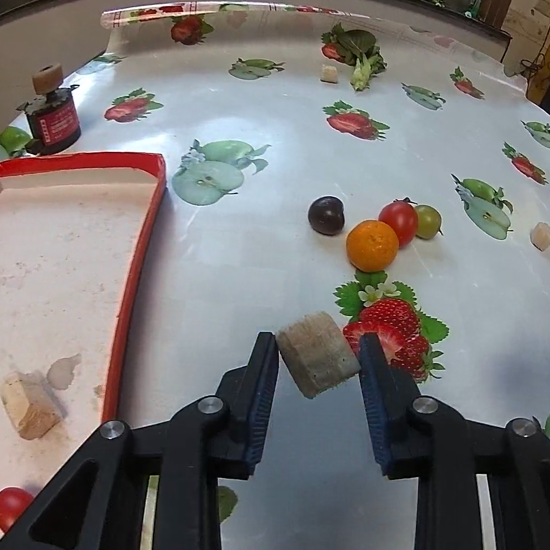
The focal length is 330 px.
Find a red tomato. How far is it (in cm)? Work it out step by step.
Location: (397, 215)
Opposite edges: (388, 204), (414, 235)
Size in pixels = sqrt((414 - 388)^2 + (235 - 204)^2) = 40 px
True size: about 3.0 cm
Depth = focal length * true size / size in pixels = 330 * 3.0 / 40 = 24.8 cm
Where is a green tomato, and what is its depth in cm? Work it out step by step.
Location: (428, 215)
Opposite edges: (427, 205), (429, 239)
Size in pixels = sqrt((429 - 427)^2 + (239 - 205)^2) = 34 px
True size: about 2.7 cm
Depth = focal length * true size / size in pixels = 330 * 2.7 / 34 = 26.2 cm
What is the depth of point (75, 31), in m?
0.882
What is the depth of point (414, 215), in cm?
23.8
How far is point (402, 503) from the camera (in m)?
0.138
